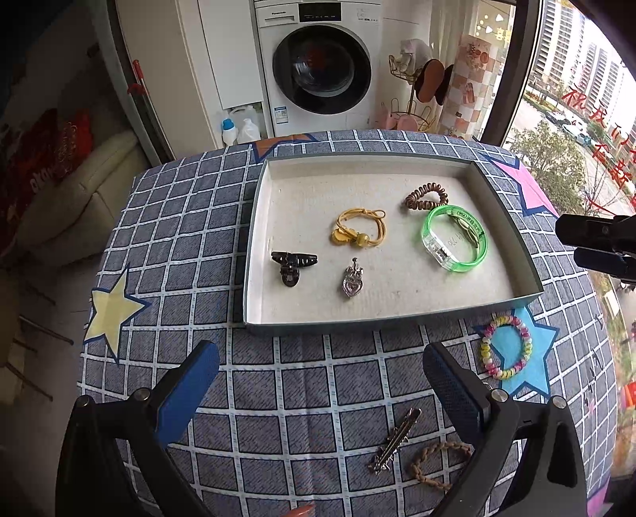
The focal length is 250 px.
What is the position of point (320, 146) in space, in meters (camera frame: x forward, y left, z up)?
(0.339, 0.000, 0.190)

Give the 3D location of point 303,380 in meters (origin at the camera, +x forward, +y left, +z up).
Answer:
(0.187, 0.014, -0.089)

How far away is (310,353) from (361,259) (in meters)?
0.101

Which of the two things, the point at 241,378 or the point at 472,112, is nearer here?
the point at 241,378

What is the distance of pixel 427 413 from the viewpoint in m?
0.165

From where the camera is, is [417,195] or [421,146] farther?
[421,146]

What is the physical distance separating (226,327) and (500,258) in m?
0.305

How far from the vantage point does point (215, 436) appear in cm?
16.0

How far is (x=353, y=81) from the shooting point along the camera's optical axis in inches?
33.94

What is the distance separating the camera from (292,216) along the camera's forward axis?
0.269 metres

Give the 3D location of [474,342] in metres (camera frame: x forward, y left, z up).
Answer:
(0.192, -0.145, -0.066)

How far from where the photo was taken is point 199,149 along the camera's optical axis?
95.3 centimetres

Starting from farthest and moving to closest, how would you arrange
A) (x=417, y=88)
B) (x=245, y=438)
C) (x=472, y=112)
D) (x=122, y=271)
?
(x=417, y=88), (x=472, y=112), (x=122, y=271), (x=245, y=438)

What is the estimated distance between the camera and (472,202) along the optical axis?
0.276 meters

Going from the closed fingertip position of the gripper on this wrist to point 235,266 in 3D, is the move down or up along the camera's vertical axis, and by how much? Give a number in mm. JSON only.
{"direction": "up", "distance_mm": 40}

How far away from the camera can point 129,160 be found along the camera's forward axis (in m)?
0.810

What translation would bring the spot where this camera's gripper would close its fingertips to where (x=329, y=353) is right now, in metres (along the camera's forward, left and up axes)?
(0.066, -0.008, -0.033)

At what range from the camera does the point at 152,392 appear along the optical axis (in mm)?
62

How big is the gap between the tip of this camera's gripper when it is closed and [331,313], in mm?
81

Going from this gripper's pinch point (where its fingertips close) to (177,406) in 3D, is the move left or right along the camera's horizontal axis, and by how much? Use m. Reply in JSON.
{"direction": "left", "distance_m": 0.049}

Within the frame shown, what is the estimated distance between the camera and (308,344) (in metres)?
0.201

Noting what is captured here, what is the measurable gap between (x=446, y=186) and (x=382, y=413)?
28.8cm

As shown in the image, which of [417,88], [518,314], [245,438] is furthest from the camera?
[417,88]

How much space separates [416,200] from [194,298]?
270 millimetres

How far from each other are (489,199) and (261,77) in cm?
126.0

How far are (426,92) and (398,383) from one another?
1.216 meters
